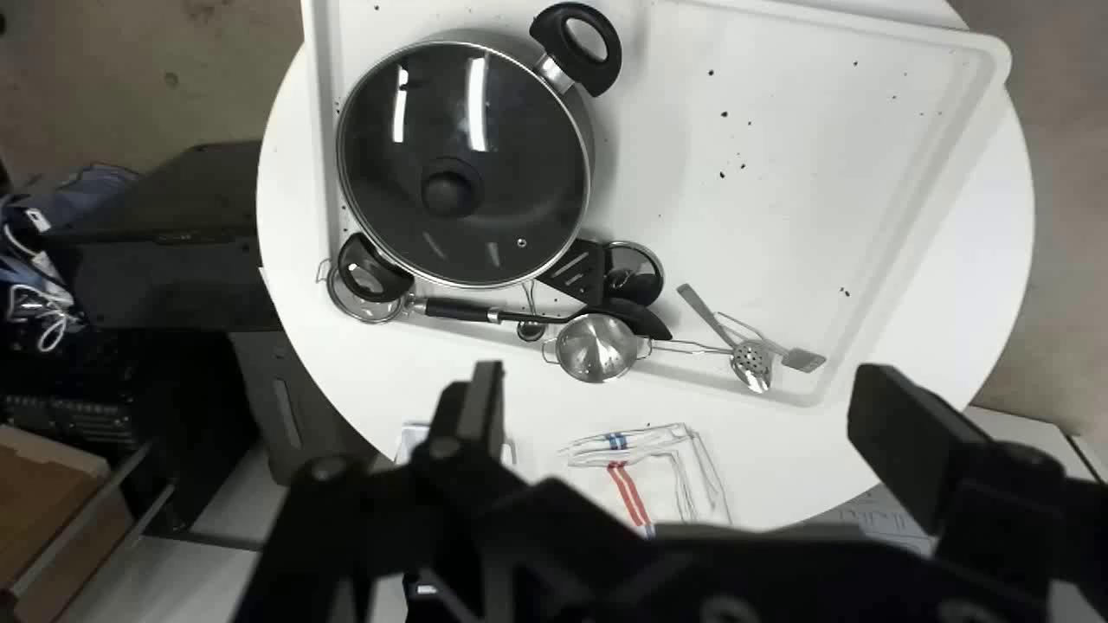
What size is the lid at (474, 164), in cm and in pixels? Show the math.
True span ≈ 25.2 cm
Endpoints: (339, 164), (586, 164)
Apparent span = 586 - 339 = 247 px
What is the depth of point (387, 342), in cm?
89.7
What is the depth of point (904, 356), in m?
0.742
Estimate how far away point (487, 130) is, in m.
0.615
